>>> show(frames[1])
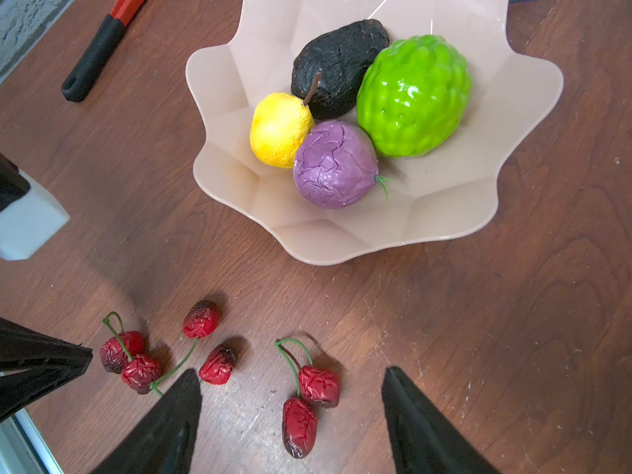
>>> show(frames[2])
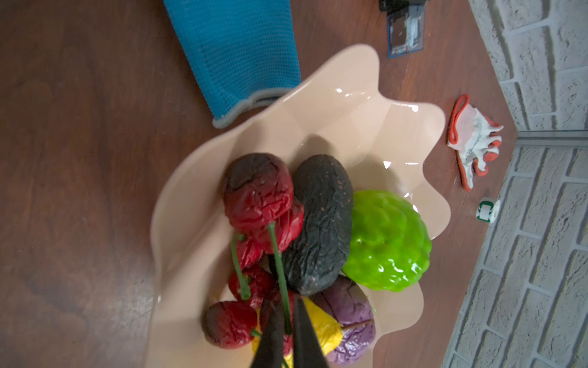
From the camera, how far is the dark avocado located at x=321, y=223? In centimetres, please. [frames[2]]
~12.5 centimeters

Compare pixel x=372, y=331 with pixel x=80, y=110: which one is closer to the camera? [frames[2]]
pixel x=80, y=110

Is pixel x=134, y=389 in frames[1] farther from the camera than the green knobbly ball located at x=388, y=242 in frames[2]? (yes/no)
yes

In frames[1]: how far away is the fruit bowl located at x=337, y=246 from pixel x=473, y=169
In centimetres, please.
~10.6 centimeters

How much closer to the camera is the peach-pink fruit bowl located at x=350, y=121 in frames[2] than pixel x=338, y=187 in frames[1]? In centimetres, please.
3.7 centimeters

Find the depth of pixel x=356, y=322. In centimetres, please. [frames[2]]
~15.4 centimeters

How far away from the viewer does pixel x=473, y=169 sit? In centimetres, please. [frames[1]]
~19.1 centimeters

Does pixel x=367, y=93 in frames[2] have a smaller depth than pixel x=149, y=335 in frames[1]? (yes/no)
yes

